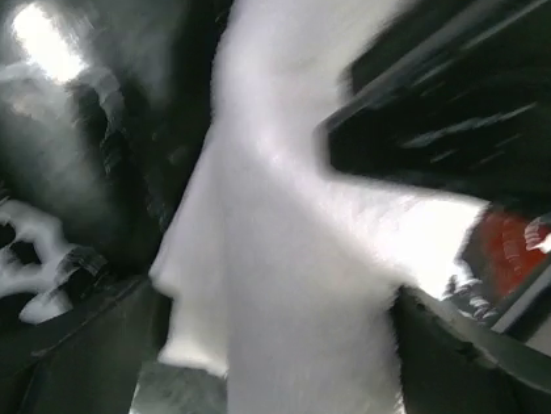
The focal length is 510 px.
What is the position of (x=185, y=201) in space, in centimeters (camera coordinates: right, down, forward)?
(-2.6, -0.1, 14.6)

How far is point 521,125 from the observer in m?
0.09

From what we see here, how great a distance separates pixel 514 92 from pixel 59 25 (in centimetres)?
10.0

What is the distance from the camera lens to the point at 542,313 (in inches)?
11.30

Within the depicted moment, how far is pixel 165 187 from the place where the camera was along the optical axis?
0.15 meters

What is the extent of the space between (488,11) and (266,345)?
3.54 inches

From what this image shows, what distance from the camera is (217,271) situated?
140mm

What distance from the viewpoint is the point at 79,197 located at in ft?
0.44

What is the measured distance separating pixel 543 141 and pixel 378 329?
6.4 cm

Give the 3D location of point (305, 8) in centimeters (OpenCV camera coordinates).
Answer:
(0.6, -4.2, 11.1)

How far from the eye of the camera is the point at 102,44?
12.7cm

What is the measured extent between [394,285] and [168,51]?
8.5 cm

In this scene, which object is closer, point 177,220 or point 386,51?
point 386,51

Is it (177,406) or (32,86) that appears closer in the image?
(32,86)

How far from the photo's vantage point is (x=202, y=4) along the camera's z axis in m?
0.14

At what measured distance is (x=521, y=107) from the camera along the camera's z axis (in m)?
0.09

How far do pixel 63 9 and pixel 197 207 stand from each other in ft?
0.19

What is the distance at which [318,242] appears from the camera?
122 mm

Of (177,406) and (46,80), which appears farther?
(177,406)

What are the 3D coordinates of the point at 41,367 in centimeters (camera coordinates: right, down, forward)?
(-3.7, 2.5, 7.9)

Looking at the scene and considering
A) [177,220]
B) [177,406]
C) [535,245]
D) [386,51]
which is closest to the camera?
[386,51]

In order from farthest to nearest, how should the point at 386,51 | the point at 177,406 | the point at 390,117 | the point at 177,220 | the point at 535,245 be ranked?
the point at 535,245 > the point at 177,406 > the point at 177,220 > the point at 386,51 > the point at 390,117

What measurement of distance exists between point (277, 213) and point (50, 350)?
0.06 meters
